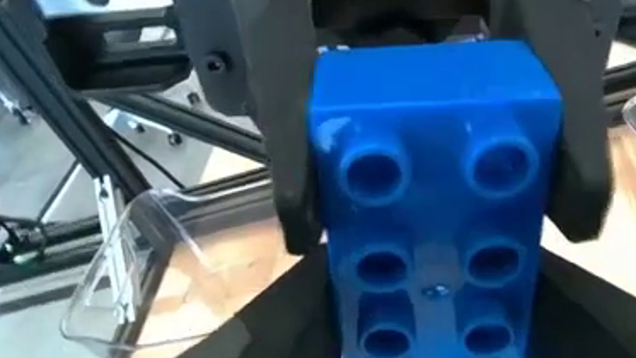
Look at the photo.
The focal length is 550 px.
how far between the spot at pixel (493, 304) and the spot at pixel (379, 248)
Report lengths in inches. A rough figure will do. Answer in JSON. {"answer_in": 1}
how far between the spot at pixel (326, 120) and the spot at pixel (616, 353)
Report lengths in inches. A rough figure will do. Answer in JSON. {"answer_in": 2}
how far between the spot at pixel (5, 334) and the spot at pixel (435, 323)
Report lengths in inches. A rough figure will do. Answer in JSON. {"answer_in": 96}
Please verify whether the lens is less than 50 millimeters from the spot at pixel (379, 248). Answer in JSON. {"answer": false}
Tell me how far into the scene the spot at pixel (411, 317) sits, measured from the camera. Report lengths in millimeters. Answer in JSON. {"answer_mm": 89}
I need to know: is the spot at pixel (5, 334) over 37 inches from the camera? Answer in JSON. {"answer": true}
